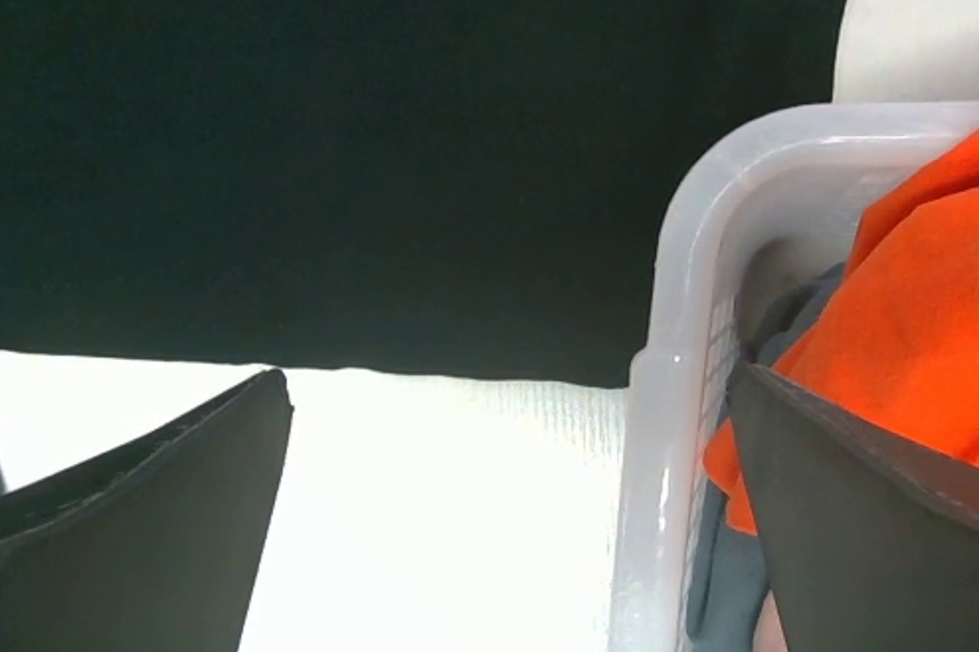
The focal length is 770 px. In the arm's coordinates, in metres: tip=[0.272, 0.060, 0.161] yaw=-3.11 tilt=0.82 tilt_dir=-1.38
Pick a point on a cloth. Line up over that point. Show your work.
Cloth: at (976, 334)
Going straight down, the gripper lands at: (580, 314)
Offset right in the picture: about 0.089 m
Offset up in the picture: about 0.010 m (measured in the arm's xy plane; from this camera angle, the point appears below the landing spot)
Picture right, in the arm's axes = (cos(yaw), sin(yaw)) = (cos(-3.11), sin(-3.11)) = (-1.000, -0.032)
Picture up, in the arm's axes = (-sin(yaw), cos(yaw)) = (0.032, -1.000)
Move = offset right * picture right + offset up * picture up = 0.089 * (-1.000, -0.032) + 0.010 * (0.032, -1.000) = (-0.089, -0.013) m
Goal = tip + move = (0.272, 0.060) + (-0.089, -0.013) = (0.183, 0.047) m
Distance to move = sqrt((-0.089)^2 + (-0.013)^2) = 0.090 m
Lined up before the move (within 0.02 m)? 0.090 >= 0.02, so no
